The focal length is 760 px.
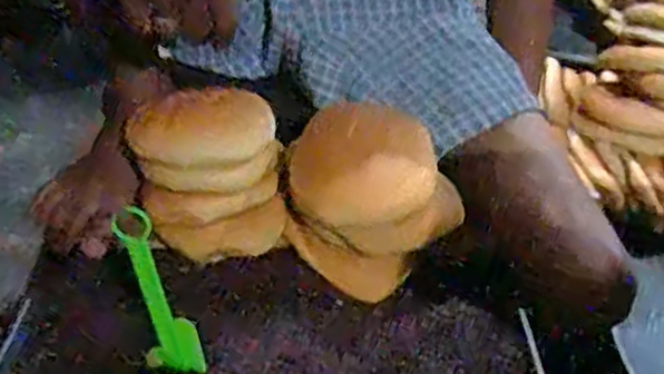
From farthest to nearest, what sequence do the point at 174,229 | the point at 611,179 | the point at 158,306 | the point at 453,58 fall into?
1. the point at 611,179
2. the point at 453,58
3. the point at 174,229
4. the point at 158,306

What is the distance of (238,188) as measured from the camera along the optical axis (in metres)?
0.710

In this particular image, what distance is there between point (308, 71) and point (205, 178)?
0.634ft

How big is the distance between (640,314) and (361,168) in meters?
0.441

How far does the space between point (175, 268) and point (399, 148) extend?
0.232 meters

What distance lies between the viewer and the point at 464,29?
80.4cm

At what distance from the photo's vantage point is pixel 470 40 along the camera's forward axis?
802 millimetres

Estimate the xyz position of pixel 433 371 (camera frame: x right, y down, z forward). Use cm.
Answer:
(9.0, 16.3, 67.6)

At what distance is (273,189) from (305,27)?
0.638ft

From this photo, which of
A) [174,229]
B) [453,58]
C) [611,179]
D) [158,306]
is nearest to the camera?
[158,306]

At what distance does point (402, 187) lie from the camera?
714mm

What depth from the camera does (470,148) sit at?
29.26 inches

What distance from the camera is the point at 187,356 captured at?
2.005 feet

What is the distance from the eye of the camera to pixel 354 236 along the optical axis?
71.7 centimetres

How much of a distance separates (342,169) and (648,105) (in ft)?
1.711

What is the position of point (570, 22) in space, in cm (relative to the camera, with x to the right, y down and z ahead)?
(60.9, -41.9, 191.4)

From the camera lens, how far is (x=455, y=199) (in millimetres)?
719

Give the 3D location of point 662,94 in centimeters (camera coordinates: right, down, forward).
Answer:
(45.8, -12.9, 103.9)

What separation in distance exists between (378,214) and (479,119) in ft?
0.476

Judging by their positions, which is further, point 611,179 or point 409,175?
point 611,179

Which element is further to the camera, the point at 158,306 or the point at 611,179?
the point at 611,179

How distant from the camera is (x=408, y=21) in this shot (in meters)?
0.803

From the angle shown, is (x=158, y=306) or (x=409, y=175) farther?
(x=409, y=175)
